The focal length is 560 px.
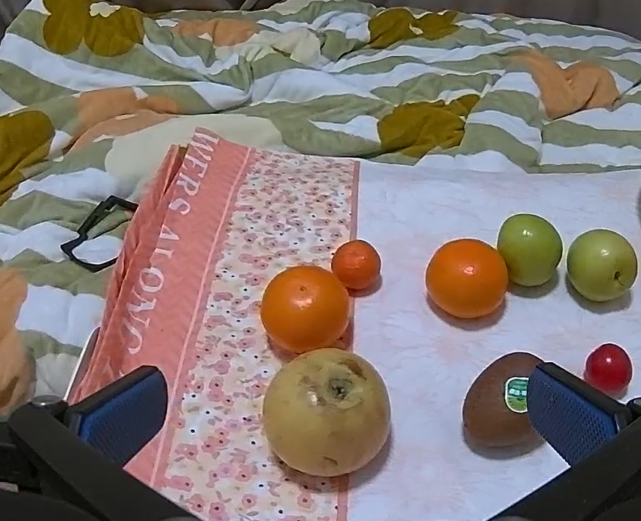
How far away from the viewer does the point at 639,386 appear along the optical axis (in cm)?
33.2

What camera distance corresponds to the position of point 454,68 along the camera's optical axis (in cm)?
106.7

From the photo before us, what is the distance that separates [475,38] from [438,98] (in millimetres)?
309

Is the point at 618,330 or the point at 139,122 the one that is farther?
the point at 139,122

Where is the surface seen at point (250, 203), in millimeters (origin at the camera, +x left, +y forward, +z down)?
(63, 499, -50)

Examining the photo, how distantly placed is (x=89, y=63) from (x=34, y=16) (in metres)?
0.197

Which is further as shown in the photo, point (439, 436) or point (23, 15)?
point (23, 15)

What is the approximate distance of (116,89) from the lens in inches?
38.49

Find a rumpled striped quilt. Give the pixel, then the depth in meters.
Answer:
(44, 138), 0.927 meters

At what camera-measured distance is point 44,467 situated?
0.078m

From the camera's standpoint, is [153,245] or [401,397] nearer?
[401,397]

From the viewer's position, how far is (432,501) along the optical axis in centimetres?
29.3

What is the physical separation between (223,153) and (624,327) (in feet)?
1.345

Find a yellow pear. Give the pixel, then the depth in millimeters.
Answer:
[326,412], 280 millimeters

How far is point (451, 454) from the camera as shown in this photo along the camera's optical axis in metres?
0.315

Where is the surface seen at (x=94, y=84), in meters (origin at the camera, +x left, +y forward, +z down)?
(0.450, 1.010, -0.343)

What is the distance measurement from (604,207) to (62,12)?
111.5 centimetres

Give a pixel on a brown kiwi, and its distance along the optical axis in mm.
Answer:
(500, 403), 297 mm

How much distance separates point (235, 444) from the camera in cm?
32.8

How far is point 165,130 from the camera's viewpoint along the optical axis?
882mm
